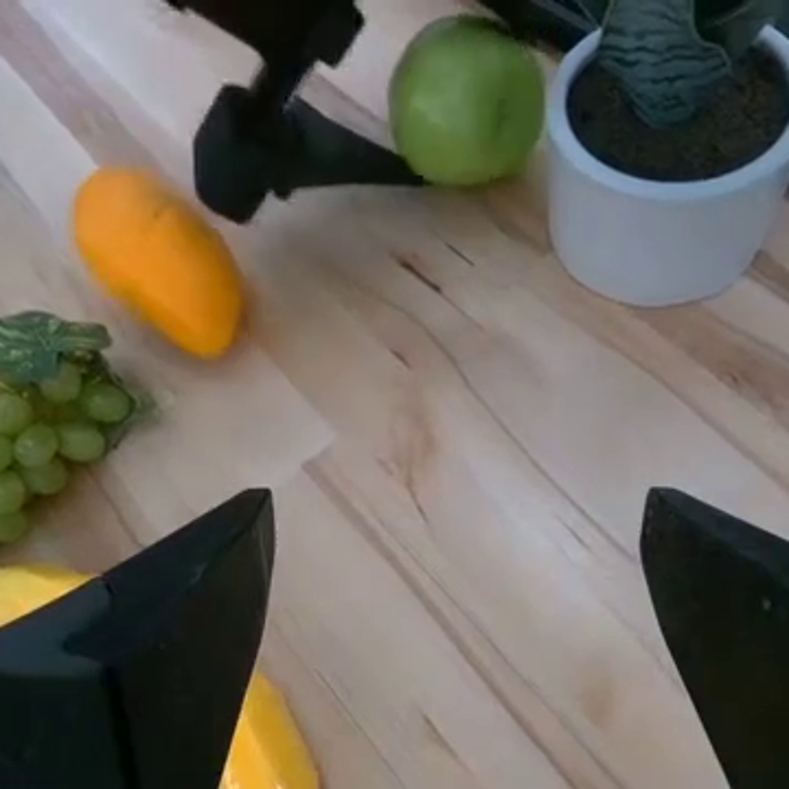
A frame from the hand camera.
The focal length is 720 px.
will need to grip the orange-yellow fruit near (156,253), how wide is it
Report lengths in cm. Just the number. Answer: 5.2
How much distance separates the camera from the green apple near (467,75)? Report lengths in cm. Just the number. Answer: 30.5
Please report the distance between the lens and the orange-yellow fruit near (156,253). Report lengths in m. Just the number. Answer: 0.313
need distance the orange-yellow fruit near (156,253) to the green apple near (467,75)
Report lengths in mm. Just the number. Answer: 155
